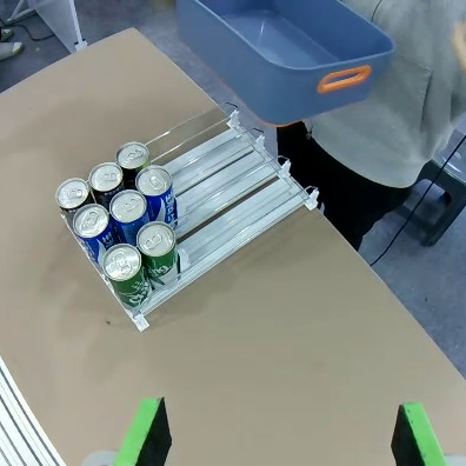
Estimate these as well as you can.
Q: How wide is the green can seen at (158, 246) from the gripper's point of view?
A: roughly 1.7 inches
Q: What is the distance between the green can seen at (158, 246) and the blue plastic bin seen at (291, 47), measured point to point?
A: About 13.7 inches.
Q: How far does the camera sit from the green can seen at (158, 246)?
A: Depth: 21.1 inches.
Q: What's the camera depth reading for the blue plastic bin seen at (291, 47)?
A: Approximately 21.7 inches.
